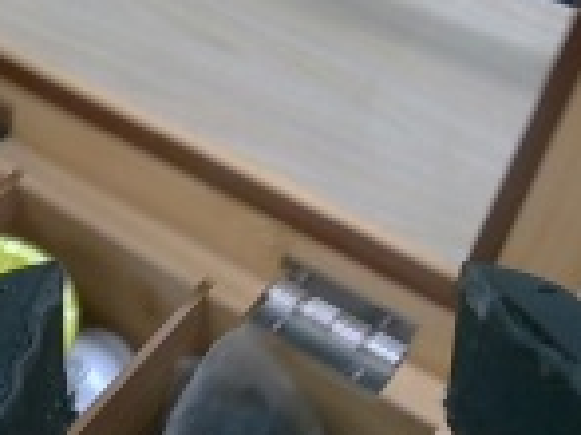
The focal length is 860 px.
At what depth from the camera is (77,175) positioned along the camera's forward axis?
0.811 ft

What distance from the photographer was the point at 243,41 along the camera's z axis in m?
0.41

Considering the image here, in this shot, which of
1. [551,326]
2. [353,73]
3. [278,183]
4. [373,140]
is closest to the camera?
[551,326]

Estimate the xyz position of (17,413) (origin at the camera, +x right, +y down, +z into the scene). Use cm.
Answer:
(-2.4, 1.8, 7.4)

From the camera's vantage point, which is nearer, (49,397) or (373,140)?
(49,397)

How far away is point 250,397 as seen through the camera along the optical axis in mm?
198

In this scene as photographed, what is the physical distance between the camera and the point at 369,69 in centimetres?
39.9

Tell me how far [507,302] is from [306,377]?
13.1 cm

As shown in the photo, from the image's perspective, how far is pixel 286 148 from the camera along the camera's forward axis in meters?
0.36

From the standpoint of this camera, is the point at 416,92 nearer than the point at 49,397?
No

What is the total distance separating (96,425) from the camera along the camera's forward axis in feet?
0.65

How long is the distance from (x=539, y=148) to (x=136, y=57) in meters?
0.26

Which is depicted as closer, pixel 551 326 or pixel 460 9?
pixel 551 326

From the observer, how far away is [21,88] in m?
0.25

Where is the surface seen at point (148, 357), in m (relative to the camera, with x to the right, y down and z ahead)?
(-0.035, 0.035, 0.208)

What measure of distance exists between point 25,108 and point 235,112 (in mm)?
136

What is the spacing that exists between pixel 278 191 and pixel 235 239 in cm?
1.7

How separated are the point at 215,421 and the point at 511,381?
0.12 meters

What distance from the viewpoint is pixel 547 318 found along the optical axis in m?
0.09

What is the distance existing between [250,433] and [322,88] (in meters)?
0.22

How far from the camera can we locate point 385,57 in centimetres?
40.5

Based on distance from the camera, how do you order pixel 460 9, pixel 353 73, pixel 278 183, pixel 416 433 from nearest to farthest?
pixel 416 433 → pixel 278 183 → pixel 353 73 → pixel 460 9

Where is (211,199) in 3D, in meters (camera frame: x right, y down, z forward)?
(-0.021, -0.005, 0.228)
